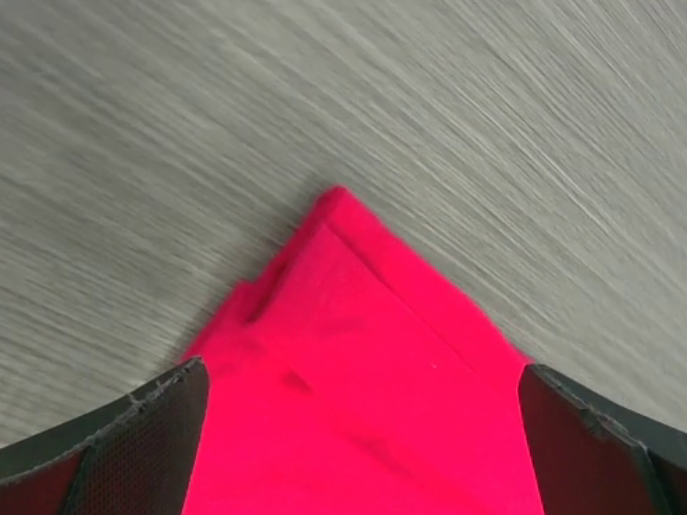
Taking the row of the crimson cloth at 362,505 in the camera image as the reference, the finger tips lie above it.
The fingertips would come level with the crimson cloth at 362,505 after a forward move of 13 millimeters.
